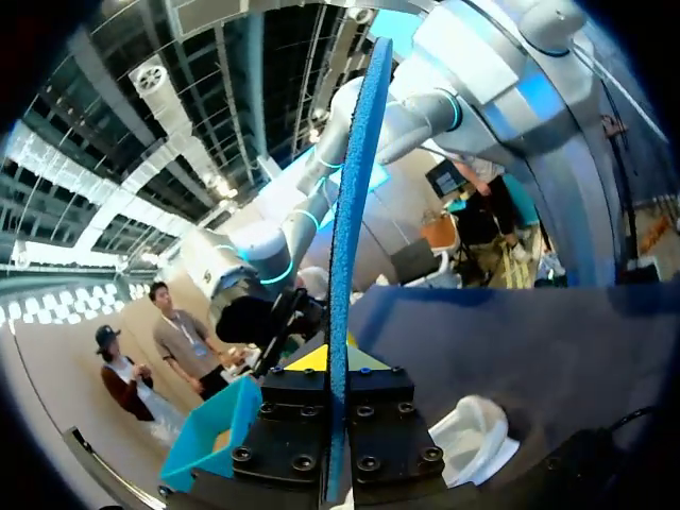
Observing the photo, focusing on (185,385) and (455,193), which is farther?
(455,193)

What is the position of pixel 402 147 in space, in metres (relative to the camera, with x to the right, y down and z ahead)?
(0.119, -0.210, 0.368)

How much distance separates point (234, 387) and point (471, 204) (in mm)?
2520

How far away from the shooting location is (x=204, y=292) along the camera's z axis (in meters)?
0.302

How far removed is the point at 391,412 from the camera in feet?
0.206

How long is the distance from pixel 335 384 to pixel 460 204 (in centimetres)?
255.2

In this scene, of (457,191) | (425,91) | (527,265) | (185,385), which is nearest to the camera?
(425,91)

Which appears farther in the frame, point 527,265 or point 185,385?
point 185,385

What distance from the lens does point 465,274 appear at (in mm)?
1934

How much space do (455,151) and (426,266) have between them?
108.7 centimetres

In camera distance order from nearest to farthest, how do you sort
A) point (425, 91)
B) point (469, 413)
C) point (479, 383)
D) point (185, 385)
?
point (469, 413), point (479, 383), point (425, 91), point (185, 385)

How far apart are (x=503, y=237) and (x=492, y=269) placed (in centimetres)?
58.0

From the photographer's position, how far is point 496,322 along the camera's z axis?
361 millimetres

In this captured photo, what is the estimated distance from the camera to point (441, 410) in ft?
0.921

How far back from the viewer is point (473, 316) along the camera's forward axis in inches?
17.03

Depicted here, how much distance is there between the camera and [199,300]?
220.7 cm

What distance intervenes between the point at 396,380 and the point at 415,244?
5.196 ft

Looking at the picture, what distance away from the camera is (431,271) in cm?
150.9

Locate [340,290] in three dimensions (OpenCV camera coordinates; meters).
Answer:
(0.001, 0.009, 0.070)

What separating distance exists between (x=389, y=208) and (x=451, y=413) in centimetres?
212.9

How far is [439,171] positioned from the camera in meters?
2.266

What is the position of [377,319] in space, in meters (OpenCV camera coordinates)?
(0.138, 0.206, 0.762)
